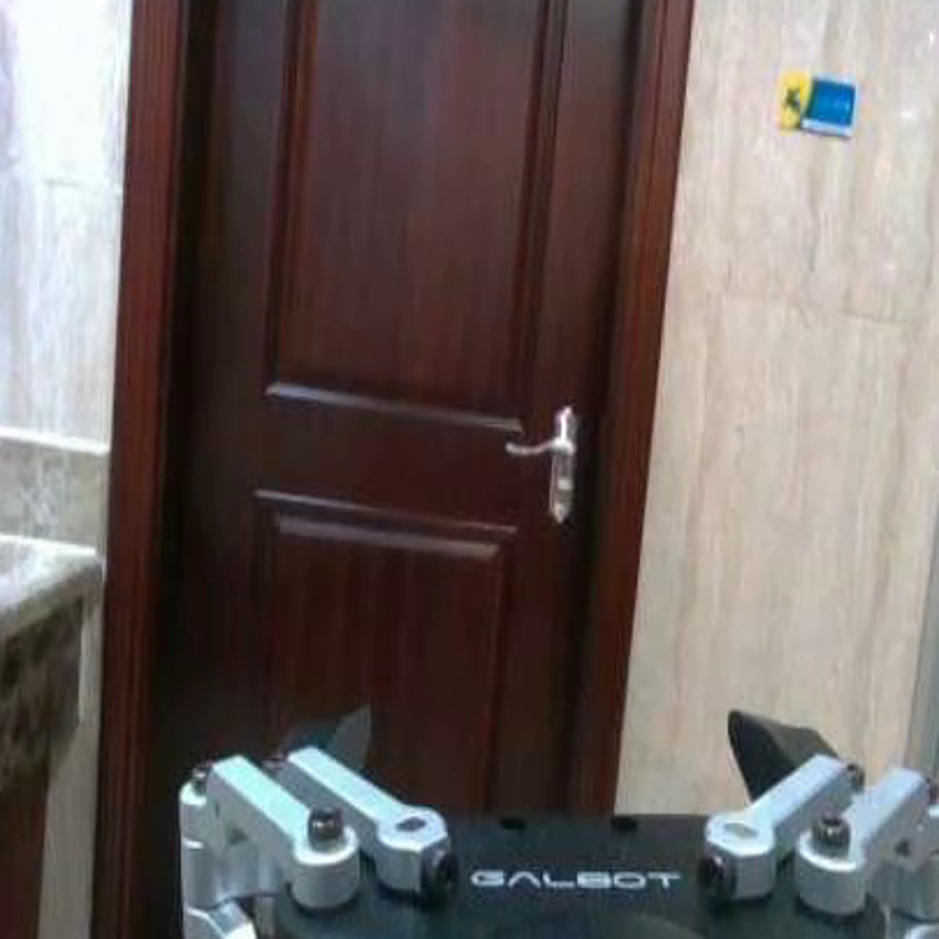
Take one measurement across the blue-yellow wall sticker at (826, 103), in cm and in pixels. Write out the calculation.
Real span ≈ 11.8 cm
Opposite edges: (780, 97), (853, 108)
Apparent span = √((853 − 780)² + (108 − 97)²) = 74 px
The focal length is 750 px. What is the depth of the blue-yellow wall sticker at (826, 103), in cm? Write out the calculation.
Distance from the camera = focal length × real span / apparent span = 750 × 11.8 / 74 = 119.6 cm
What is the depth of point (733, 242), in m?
1.173
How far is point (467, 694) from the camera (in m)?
1.265
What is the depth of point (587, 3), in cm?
122.9
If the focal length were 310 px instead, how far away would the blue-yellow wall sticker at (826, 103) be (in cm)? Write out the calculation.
Distance from the camera = focal length × real span / apparent span = 310 × 11.8 / 74 = 49.4 cm
